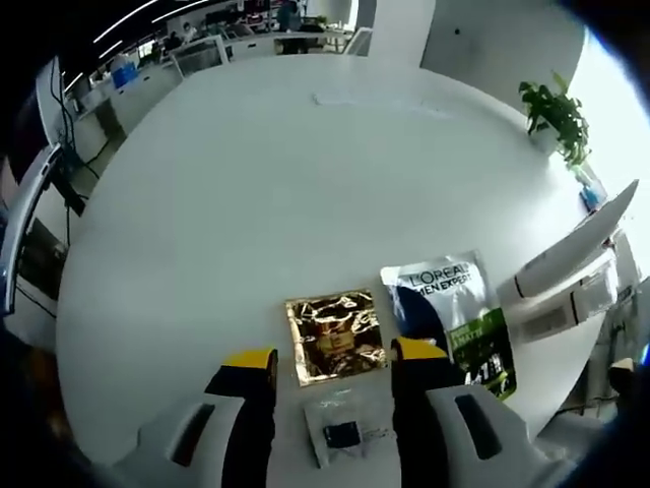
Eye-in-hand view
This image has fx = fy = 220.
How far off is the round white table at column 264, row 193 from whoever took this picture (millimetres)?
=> 204mm
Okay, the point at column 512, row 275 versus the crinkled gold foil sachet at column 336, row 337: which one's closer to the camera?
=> the crinkled gold foil sachet at column 336, row 337
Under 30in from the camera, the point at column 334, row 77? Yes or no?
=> yes
